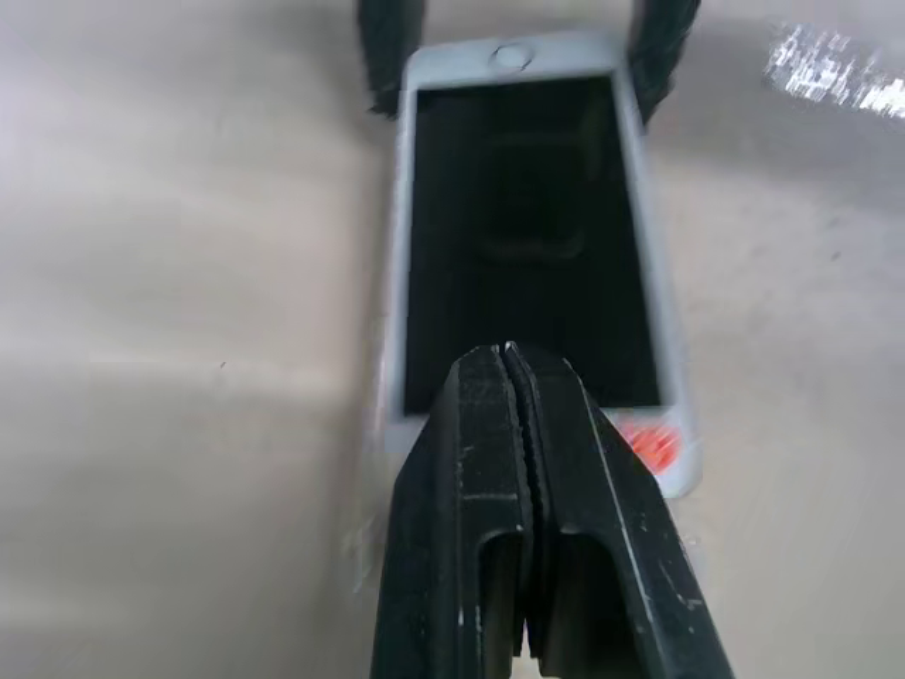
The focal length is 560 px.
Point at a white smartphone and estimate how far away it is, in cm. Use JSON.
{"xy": [526, 239], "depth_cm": 12.4}
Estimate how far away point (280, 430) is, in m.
0.117
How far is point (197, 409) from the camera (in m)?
0.119
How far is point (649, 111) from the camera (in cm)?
14.3
